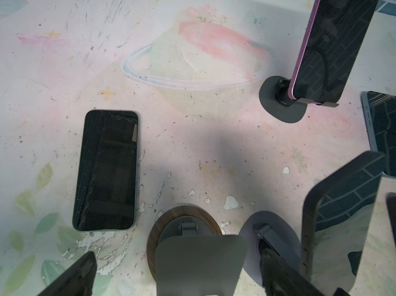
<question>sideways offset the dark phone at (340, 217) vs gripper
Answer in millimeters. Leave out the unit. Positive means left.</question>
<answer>-108</answer>
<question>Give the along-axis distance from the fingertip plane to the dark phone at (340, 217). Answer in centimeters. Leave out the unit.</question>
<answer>1.9</answer>
